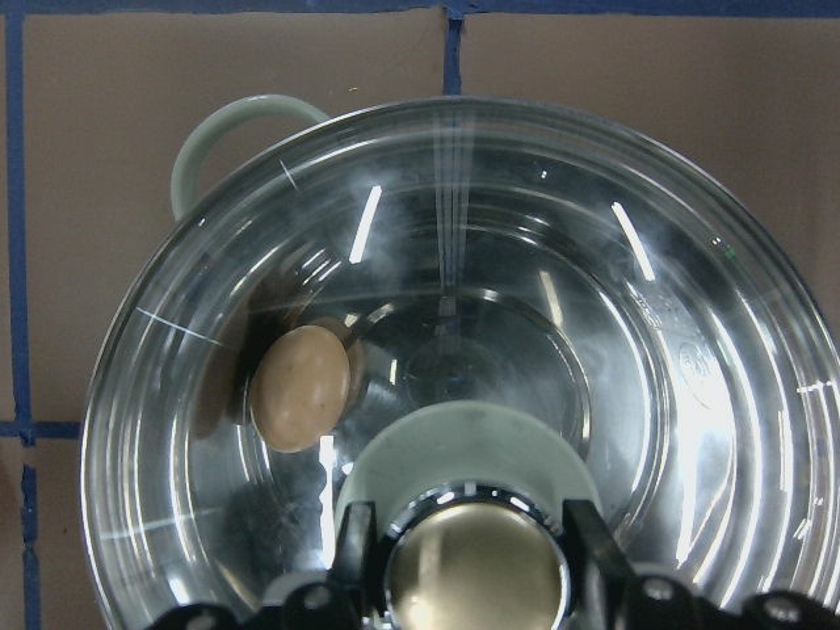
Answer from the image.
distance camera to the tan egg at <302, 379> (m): 0.264
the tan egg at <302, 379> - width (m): 0.042
